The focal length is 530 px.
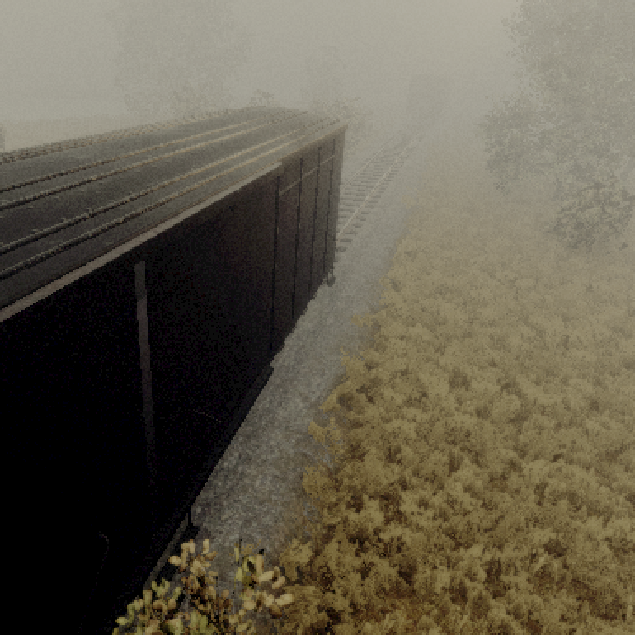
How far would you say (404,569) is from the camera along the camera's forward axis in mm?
8100

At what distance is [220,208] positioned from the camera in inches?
222

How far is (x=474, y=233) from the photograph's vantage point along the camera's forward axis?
74.5ft

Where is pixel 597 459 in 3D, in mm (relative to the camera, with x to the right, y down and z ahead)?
(5403, 2685, 10789)

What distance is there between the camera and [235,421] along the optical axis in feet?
25.8

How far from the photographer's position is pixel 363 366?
1215 centimetres

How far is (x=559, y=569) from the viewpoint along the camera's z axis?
8.29 m

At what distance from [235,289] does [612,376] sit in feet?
35.7

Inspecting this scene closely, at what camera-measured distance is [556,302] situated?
16.4 meters

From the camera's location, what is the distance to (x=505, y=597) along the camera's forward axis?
7832 mm

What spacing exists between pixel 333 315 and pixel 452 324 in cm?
315

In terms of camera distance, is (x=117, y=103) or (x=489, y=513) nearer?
(x=489, y=513)

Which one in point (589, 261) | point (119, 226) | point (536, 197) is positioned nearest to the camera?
point (119, 226)

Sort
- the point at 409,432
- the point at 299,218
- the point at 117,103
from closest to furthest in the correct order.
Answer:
the point at 299,218 → the point at 409,432 → the point at 117,103

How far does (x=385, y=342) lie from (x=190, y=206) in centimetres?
921

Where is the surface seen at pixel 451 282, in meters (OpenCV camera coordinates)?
(4.20, -1.17, 16.91)

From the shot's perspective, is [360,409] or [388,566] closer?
[388,566]

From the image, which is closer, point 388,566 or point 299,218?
point 388,566

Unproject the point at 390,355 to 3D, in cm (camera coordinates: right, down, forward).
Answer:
(175, 87, 1316)

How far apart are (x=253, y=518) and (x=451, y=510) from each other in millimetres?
3212

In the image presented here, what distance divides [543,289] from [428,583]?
1173cm
